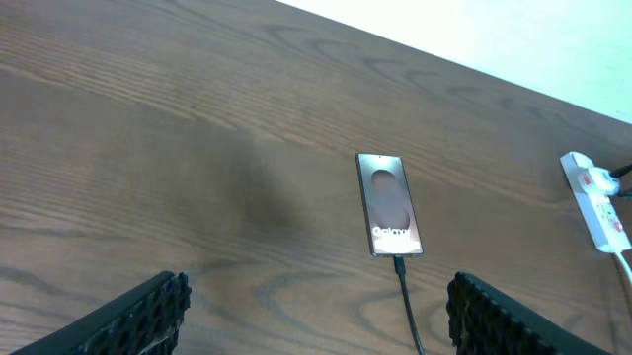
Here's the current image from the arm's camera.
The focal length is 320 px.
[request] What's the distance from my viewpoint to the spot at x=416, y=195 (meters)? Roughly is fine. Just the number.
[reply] 0.50
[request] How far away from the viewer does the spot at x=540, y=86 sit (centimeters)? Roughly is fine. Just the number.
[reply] 77
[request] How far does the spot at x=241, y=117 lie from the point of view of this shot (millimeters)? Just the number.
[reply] 474
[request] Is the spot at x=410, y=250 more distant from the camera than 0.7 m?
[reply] no
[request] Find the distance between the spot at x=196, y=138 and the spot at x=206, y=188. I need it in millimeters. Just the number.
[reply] 78
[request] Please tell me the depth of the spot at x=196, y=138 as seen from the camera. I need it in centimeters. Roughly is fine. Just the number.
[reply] 43
